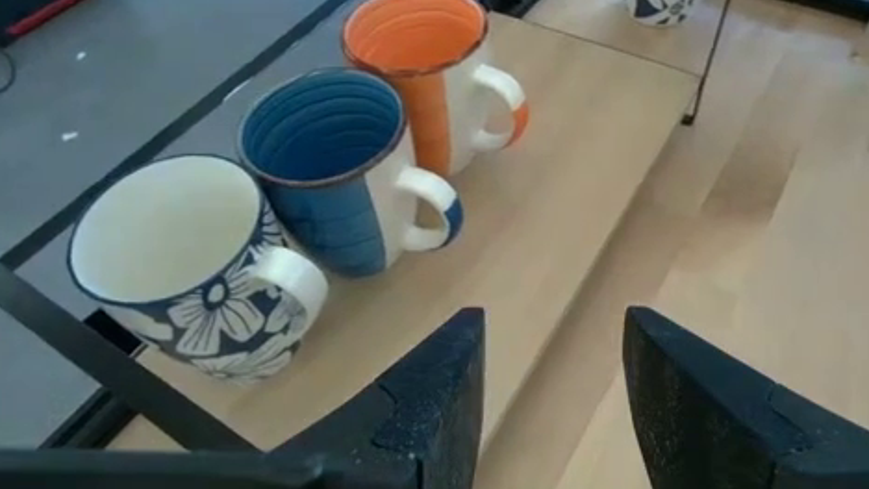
Operator: Which way does the white flowered mug seen at column 184, row 263 slide in the picture if it's pulled toward the orange mug seen at column 414, row 32, left or right?
Robot: right
Operator: Holding the gripper still, which way must the orange mug seen at column 414, row 32 be shifted, left or right as the camera sees it, to end up at the gripper?
Robot: right
